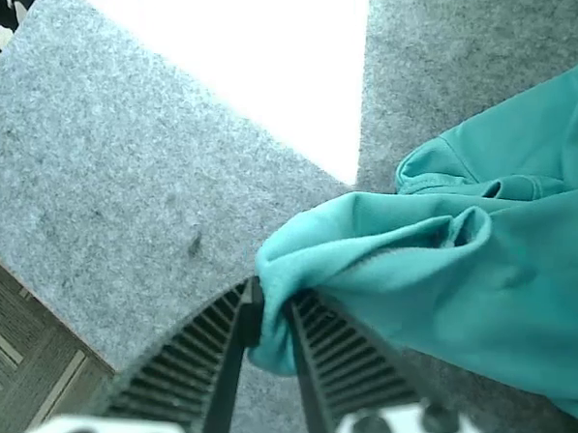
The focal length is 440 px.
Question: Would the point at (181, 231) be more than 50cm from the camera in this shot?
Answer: Nope.

